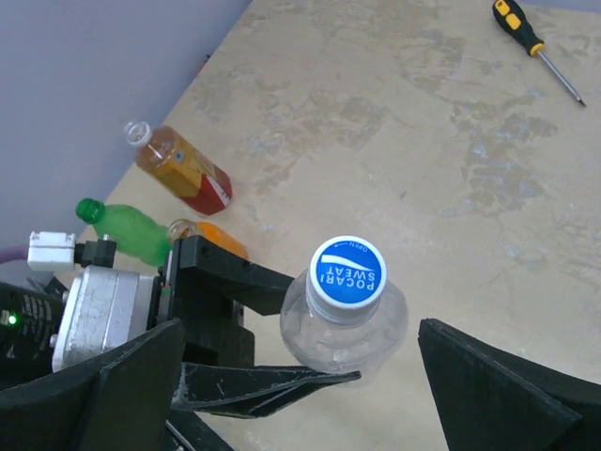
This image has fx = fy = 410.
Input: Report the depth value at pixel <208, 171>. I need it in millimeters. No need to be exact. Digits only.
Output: 569
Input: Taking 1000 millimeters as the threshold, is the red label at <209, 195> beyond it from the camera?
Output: No
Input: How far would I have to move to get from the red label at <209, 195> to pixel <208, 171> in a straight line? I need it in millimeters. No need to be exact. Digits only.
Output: 35
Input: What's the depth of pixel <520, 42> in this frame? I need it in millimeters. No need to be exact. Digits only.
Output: 534
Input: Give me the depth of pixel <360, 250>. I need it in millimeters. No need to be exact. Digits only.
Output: 156
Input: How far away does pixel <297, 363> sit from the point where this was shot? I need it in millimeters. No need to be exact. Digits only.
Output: 487
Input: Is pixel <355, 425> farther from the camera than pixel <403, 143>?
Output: No
